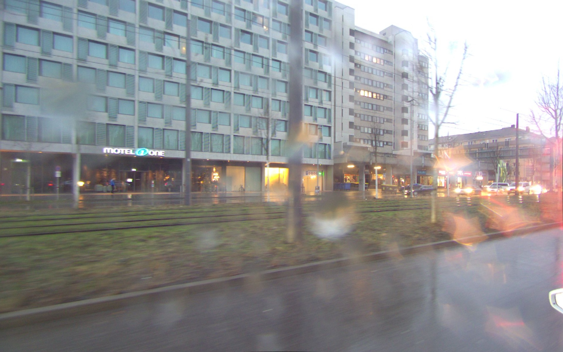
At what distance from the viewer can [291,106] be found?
6050 millimetres

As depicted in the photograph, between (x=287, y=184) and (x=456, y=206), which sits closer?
(x=287, y=184)

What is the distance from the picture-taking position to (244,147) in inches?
1569

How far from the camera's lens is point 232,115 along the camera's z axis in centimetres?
3895

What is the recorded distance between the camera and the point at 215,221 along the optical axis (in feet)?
27.4

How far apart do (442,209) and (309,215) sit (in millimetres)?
6942

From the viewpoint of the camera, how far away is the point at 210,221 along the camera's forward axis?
27.8 ft

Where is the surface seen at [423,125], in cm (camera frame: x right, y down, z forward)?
(440, -159, 906)

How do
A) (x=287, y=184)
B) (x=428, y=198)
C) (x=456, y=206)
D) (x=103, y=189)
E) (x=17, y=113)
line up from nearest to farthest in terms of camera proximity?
1. (x=287, y=184)
2. (x=428, y=198)
3. (x=456, y=206)
4. (x=17, y=113)
5. (x=103, y=189)

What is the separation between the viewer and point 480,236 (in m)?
7.35

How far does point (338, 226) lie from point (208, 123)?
3216 cm

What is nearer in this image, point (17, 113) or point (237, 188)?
point (17, 113)

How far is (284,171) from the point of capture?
6120mm

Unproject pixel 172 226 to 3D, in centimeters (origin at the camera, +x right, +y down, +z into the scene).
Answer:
(-295, 122, 767)

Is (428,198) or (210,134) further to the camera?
(210,134)

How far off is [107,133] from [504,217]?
121ft

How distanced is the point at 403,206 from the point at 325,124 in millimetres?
34930

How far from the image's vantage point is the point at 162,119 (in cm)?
3449

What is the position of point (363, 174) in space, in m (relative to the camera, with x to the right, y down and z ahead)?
(14.22, -0.55, 51.69)

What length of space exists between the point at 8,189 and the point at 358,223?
119ft

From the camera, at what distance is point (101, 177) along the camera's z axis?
3321 centimetres

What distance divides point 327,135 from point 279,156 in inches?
1665

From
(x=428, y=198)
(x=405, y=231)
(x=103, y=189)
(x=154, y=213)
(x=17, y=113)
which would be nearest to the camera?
(x=405, y=231)
